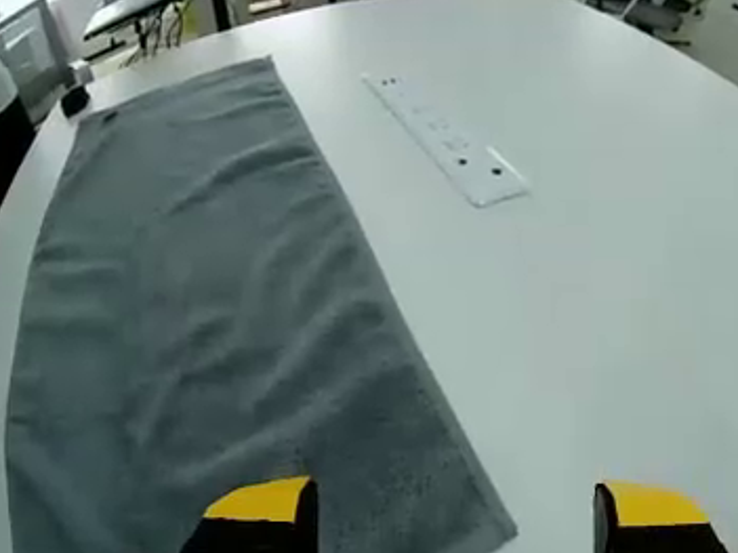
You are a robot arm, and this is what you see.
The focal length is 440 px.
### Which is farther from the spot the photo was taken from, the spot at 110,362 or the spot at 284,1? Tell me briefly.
The spot at 284,1.

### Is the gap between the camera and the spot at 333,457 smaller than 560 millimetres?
yes

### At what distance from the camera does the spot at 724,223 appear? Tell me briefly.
Around 311 millimetres.

